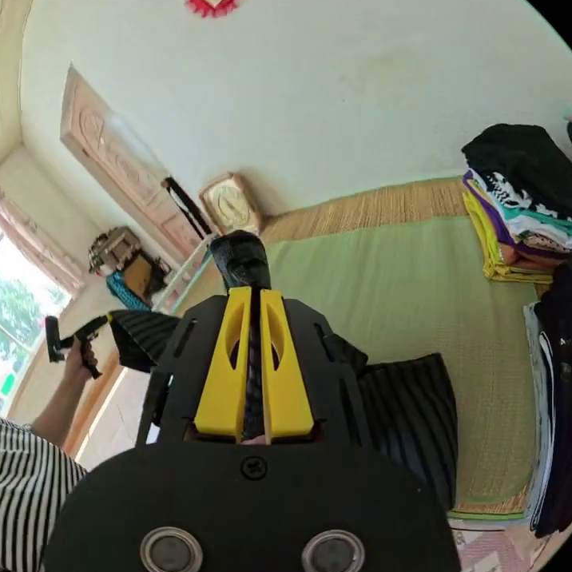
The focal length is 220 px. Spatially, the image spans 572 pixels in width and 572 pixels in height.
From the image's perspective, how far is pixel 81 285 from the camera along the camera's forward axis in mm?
2103

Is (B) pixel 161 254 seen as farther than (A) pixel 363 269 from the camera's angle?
Yes

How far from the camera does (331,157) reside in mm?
798

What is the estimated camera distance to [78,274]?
2.058m

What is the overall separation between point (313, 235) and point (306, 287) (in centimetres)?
26.7

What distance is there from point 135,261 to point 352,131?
7.802 feet

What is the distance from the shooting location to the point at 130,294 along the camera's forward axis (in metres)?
2.099

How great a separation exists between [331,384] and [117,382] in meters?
2.973

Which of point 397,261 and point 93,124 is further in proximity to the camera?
point 93,124

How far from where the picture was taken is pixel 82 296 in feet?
7.010

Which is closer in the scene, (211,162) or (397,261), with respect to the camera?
(397,261)

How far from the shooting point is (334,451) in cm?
4.8

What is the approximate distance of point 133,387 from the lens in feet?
5.759

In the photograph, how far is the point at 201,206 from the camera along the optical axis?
1310 millimetres

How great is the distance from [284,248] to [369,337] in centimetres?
53.6

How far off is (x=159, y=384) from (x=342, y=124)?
0.899m

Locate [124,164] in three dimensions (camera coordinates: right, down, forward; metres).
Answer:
(-1.244, -0.995, 1.332)

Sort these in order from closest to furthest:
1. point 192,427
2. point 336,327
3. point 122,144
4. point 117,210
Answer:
1. point 192,427
2. point 336,327
3. point 122,144
4. point 117,210

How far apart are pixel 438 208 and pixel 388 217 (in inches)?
6.76

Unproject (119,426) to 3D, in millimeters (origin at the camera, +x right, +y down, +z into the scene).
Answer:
(-1535, 1325, 1472)

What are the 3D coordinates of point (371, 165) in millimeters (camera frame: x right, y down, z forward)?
(332, -452, 762)

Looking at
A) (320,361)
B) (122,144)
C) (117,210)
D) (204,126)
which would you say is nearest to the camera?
(320,361)

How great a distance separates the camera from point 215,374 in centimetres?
7.0
